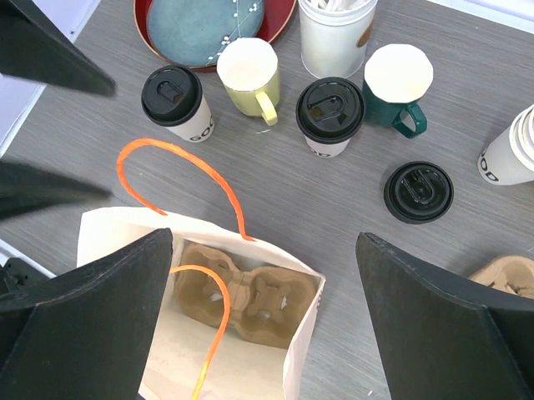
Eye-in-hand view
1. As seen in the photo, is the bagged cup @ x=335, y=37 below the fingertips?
No.
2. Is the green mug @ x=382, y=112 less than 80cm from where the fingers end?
Yes
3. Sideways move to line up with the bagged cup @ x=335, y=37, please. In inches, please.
Roughly 3.6in to the right.
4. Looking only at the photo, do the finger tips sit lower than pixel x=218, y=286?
No.
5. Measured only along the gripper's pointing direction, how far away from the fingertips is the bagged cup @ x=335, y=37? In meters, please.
Still 0.369m.
